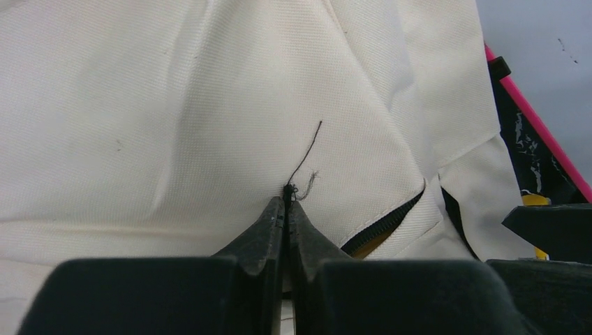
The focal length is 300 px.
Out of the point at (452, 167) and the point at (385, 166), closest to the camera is the point at (385, 166).
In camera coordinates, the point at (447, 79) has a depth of 6 inches.
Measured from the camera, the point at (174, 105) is 5 inches away.
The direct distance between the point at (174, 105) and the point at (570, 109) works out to 9 inches.
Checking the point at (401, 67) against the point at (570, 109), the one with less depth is the point at (401, 67).
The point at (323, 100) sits 5 inches from the camera.
